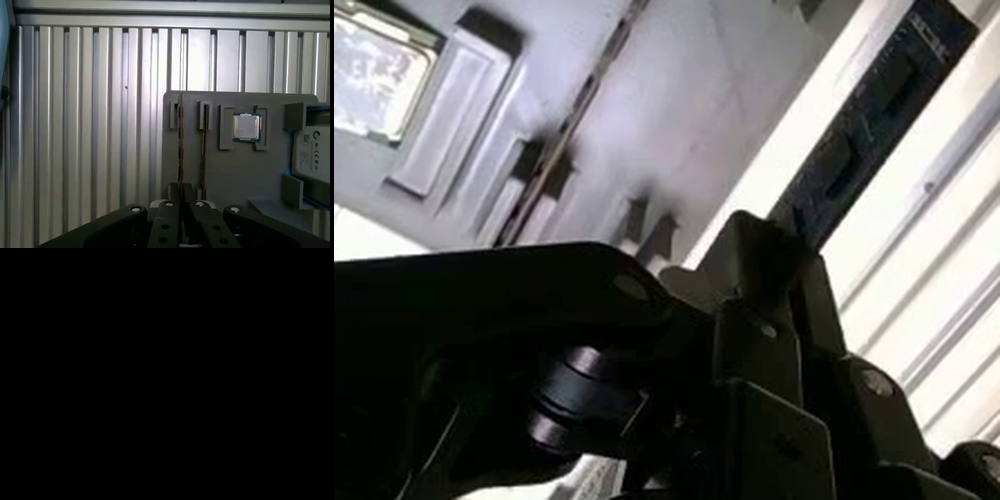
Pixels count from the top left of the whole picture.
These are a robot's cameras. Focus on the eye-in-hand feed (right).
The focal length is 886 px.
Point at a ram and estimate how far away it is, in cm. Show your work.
Location: (874, 121)
Edges: (792, 232), (953, 7)
Apparent size = √((953 - 792)² + (232 - 7)²) = 277 px
Real size ≈ 4.4 cm
Depth = focal length × real size / apparent size = 886 × 4.4 / 277 = 14.1 cm
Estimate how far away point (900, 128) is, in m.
0.13
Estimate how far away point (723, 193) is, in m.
0.27
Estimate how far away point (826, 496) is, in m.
0.09
